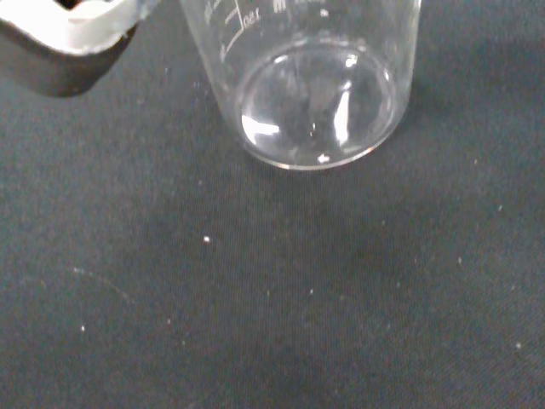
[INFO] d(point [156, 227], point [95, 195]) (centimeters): 2.6
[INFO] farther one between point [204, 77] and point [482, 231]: point [204, 77]
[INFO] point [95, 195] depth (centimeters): 17.3
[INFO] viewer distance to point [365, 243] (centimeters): 14.9
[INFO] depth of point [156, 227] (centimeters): 16.3
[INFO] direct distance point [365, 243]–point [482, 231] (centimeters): 3.2
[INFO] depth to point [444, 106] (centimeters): 17.1
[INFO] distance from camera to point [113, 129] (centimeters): 18.7
